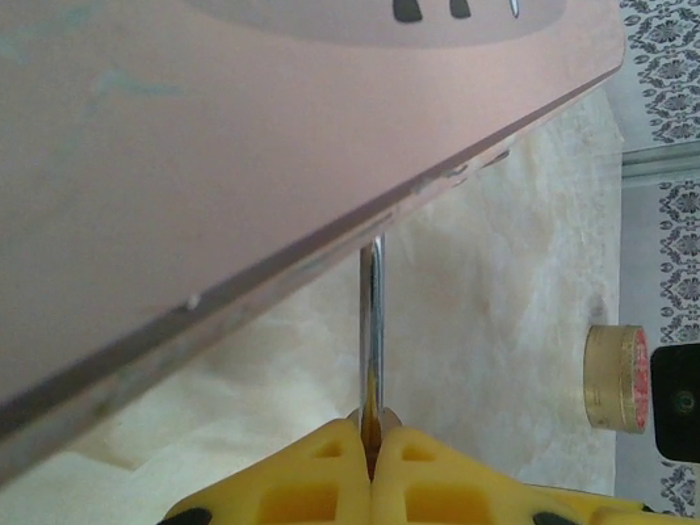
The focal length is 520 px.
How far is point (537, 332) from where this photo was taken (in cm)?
35.0

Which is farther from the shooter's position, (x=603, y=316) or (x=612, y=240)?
(x=612, y=240)

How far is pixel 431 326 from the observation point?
0.230 metres

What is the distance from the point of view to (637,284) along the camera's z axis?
2.223 feet

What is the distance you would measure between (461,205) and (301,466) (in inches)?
8.08

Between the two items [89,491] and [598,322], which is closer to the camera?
[89,491]

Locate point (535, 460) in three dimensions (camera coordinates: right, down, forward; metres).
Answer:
(0.123, 0.131, 0.335)

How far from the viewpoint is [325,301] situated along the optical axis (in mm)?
173

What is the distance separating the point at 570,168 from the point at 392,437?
42.1 centimetres

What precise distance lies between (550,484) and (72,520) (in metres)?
0.338

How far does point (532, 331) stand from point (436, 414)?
0.141m

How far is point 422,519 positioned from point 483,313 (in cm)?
21.7

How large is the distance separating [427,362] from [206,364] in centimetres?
11.7

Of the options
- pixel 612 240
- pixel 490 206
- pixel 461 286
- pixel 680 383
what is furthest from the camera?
pixel 612 240

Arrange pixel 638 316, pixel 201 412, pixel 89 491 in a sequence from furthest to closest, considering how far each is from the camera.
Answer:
1. pixel 638 316
2. pixel 201 412
3. pixel 89 491

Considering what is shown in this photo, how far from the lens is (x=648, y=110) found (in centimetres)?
62.7

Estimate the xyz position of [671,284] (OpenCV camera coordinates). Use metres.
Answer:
(0.421, 0.028, 0.653)

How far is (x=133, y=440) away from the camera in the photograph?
0.388 feet

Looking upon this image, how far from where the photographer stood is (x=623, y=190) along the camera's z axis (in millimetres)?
739

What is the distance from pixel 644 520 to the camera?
10.3 cm

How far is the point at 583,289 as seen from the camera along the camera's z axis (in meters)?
0.461

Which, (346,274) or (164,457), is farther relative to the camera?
(346,274)

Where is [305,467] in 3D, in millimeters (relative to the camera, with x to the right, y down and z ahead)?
(-6, 30, 75)
